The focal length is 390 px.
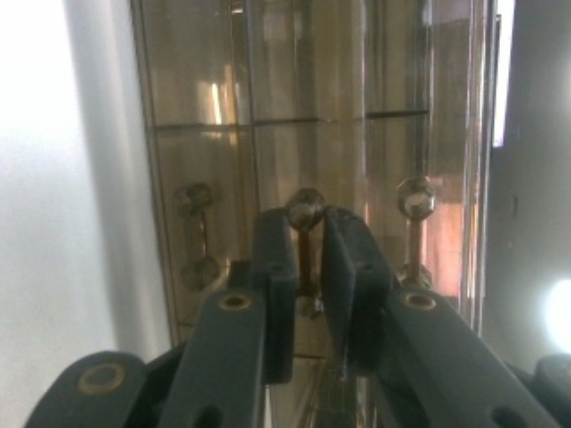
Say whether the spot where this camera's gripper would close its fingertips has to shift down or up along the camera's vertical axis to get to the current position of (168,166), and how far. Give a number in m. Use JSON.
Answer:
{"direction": "up", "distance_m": 0.024}

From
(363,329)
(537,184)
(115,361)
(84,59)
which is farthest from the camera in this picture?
(537,184)

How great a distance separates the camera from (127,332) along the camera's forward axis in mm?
125

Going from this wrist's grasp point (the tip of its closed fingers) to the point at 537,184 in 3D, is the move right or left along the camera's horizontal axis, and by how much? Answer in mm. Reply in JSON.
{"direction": "right", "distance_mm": 1141}

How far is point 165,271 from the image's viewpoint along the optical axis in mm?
136

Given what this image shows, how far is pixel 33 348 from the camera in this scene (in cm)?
9.1

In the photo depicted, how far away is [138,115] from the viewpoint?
11.3cm

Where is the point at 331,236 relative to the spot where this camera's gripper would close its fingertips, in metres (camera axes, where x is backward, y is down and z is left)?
(0.019, -0.003, -0.006)

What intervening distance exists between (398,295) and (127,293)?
9.0 cm

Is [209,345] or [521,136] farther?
[521,136]

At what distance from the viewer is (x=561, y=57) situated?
1.728m

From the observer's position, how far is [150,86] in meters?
0.116

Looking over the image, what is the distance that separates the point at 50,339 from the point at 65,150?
49 millimetres

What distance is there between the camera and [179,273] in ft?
0.448

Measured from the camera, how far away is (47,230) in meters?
0.095

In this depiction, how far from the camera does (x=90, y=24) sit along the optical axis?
108 mm

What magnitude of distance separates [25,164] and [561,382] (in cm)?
11.2

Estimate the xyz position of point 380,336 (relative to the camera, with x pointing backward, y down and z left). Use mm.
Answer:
(-78, 25, -19)

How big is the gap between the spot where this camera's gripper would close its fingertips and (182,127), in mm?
51

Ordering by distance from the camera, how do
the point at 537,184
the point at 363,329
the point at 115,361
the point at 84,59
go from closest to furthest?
the point at 115,361 < the point at 363,329 < the point at 84,59 < the point at 537,184

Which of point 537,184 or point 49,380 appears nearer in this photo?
point 49,380

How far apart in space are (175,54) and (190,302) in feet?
0.275

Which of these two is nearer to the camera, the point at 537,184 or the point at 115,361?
the point at 115,361

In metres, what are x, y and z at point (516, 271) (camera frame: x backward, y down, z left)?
(-1.868, 0.275, -1.092)

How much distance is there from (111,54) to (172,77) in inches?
0.85

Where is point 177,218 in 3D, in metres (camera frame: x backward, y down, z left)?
(-0.128, 0.002, 0.036)
